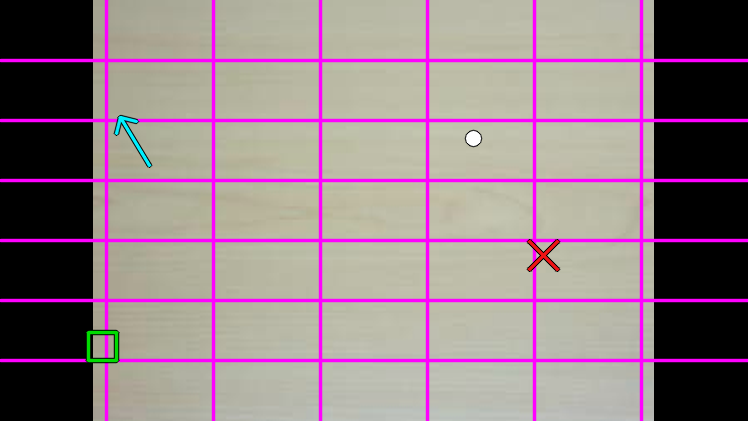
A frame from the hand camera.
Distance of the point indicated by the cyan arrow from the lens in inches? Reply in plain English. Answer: 17.9 inches or so.
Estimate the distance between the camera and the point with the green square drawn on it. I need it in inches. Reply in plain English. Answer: Roughly 11.9 inches from the viewpoint.
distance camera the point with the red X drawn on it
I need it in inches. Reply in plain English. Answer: The camera is 13.3 inches from the point with the red X drawn on it.
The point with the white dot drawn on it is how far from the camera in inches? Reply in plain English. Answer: The depth is 16.6 inches.
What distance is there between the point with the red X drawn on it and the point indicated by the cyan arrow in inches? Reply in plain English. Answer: Roughly 10.5 inches in a straight line.
